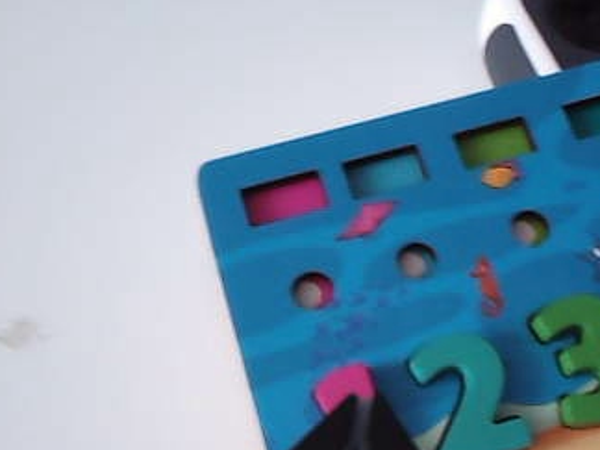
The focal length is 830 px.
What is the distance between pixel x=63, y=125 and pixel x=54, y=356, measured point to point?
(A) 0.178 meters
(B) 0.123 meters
B

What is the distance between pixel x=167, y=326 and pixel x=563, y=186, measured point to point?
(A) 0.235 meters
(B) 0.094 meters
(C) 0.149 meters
C

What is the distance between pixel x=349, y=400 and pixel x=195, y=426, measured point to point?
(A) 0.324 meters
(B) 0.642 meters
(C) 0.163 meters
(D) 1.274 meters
C

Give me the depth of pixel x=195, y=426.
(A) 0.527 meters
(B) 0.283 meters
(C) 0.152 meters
B

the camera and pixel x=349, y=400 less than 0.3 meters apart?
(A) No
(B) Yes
B

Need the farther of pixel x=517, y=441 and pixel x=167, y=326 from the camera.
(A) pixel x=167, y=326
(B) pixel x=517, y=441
A

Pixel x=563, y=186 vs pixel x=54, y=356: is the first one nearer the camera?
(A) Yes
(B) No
A

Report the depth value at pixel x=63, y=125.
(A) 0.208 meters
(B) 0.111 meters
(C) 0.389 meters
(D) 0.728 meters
C

